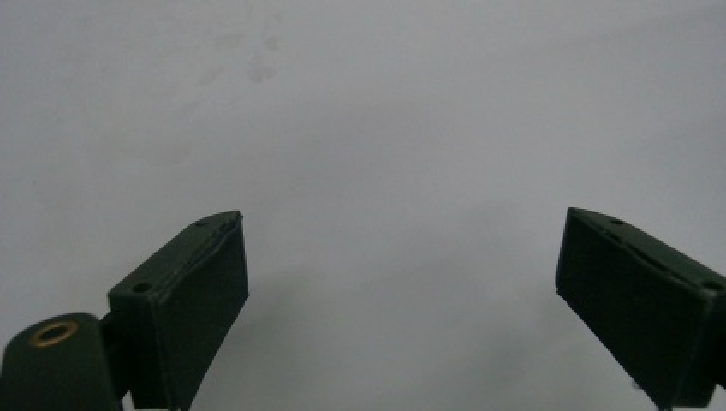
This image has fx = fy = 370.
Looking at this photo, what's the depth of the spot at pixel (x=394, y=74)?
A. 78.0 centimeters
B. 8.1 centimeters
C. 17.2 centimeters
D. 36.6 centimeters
C
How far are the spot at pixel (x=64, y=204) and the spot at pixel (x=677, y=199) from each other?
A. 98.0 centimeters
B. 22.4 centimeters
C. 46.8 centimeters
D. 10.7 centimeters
B
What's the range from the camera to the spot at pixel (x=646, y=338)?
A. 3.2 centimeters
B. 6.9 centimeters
B
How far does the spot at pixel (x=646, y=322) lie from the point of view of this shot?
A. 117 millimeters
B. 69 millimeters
B
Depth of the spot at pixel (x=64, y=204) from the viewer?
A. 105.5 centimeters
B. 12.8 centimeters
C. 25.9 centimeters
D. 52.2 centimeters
B
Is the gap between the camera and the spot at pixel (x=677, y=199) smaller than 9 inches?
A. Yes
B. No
A
